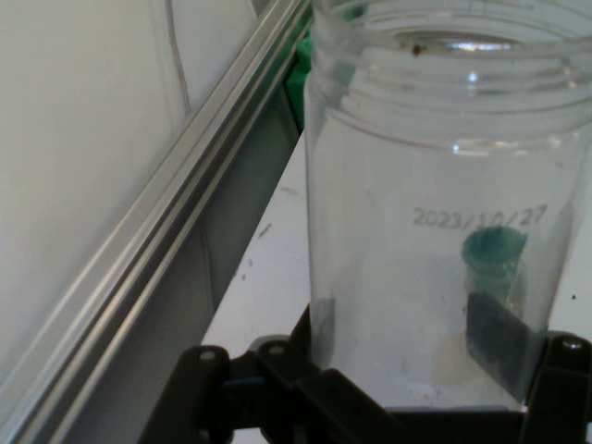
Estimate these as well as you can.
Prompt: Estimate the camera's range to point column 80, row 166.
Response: 61.2 centimeters

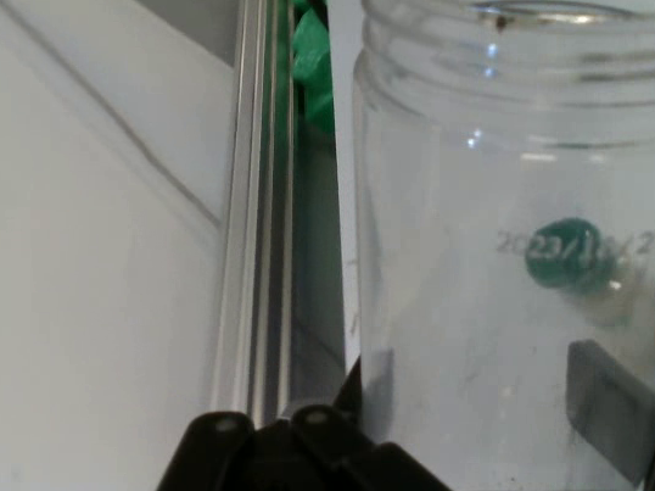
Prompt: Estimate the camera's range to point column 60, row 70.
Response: 77.4 centimeters

